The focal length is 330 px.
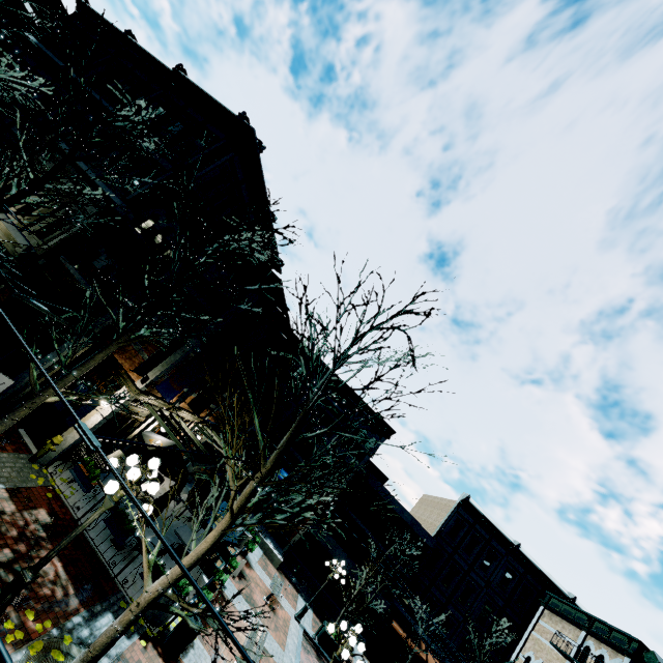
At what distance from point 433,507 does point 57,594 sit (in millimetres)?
35052

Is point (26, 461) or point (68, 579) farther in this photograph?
point (26, 461)

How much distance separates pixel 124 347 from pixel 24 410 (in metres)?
4.21

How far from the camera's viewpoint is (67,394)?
28.2 feet

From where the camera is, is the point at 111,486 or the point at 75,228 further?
the point at 75,228

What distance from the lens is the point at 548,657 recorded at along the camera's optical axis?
20281 millimetres

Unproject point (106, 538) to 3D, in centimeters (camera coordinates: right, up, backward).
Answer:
(-701, -643, -1031)

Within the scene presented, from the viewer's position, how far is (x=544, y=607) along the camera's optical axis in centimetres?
2305

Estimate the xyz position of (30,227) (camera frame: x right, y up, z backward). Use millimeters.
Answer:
(-12440, 4304, -13703)

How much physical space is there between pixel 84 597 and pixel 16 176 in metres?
11.0

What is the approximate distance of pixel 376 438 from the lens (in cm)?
2708

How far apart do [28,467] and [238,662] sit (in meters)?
8.61

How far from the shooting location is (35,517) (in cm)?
873

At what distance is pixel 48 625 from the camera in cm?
684

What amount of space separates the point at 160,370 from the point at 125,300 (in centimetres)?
413

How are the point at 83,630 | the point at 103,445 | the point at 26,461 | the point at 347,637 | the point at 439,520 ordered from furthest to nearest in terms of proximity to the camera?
the point at 439,520 > the point at 103,445 > the point at 347,637 > the point at 26,461 > the point at 83,630

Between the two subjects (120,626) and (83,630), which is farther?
(83,630)

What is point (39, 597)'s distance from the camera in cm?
720

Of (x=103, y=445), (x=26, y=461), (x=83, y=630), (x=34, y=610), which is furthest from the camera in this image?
(x=103, y=445)

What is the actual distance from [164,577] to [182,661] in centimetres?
512

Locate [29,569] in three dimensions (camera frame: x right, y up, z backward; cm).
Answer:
(-580, -456, -636)

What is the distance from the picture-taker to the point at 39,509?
905 centimetres

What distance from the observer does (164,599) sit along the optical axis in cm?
916
